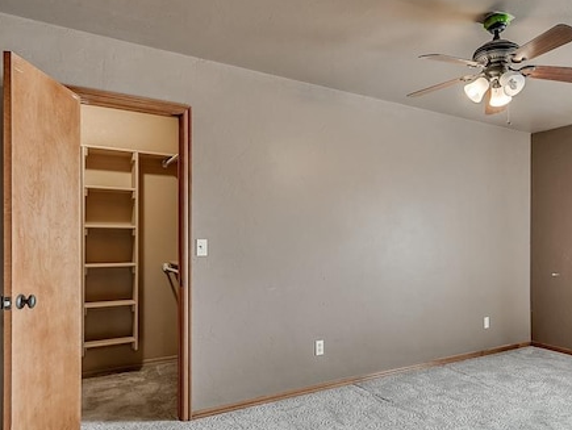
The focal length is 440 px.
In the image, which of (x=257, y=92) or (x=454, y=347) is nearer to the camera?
(x=257, y=92)

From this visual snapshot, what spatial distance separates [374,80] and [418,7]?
1.14 metres

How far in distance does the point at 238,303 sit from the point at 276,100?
60.5 inches

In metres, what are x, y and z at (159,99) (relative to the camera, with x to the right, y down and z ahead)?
(-0.81, -0.75, 3.03)

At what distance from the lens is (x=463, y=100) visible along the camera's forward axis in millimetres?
3769

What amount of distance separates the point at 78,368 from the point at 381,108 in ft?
9.84

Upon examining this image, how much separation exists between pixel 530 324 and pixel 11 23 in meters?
5.28

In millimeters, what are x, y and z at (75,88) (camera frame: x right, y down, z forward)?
(-1228, -743, 2819)

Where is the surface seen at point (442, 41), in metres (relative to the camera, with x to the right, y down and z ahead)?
(0.97, -1.07, 2.66)

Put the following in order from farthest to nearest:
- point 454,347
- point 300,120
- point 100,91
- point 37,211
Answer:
point 454,347 > point 300,120 > point 100,91 > point 37,211

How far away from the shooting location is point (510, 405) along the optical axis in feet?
9.75

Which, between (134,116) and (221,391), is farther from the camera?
(134,116)

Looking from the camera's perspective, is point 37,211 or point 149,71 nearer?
point 37,211

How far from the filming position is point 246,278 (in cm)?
326

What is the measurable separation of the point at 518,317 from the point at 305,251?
2.83m

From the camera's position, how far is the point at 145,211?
4.45m

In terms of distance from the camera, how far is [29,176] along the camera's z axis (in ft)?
7.73

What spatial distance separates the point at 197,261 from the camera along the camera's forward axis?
10.2ft

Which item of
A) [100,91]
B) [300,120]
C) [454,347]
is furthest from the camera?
[454,347]

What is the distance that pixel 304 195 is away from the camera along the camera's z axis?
138 inches

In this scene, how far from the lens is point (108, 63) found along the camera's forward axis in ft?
9.52

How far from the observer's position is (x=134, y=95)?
9.73 feet

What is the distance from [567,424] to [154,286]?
143 inches
